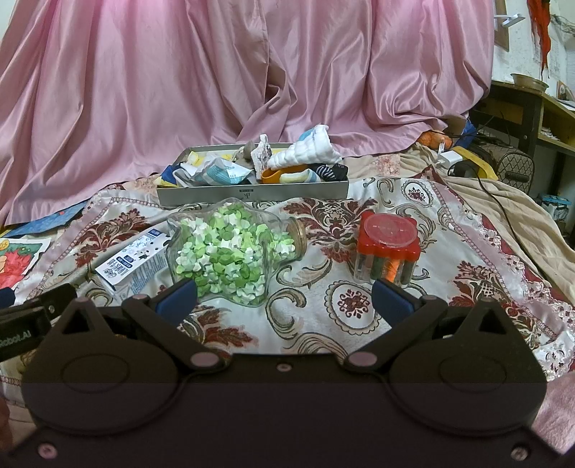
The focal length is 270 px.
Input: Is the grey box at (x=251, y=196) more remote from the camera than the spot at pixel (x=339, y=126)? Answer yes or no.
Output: no
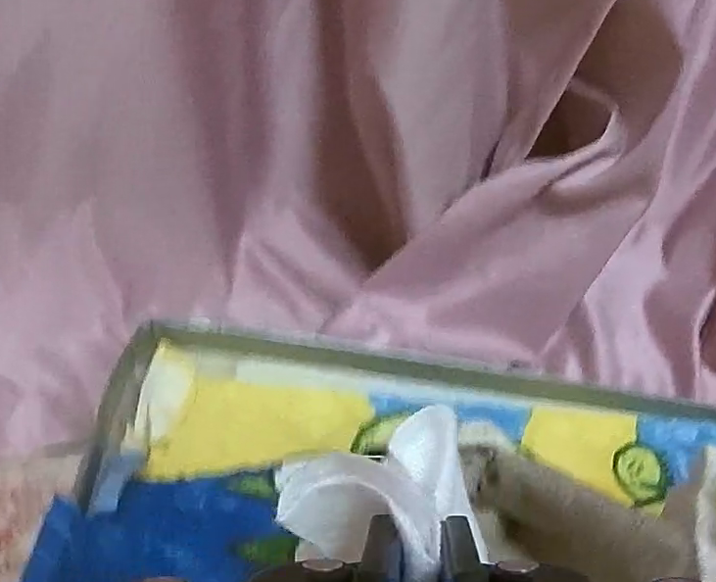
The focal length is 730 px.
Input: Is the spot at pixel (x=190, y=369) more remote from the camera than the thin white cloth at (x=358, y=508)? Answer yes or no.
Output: yes
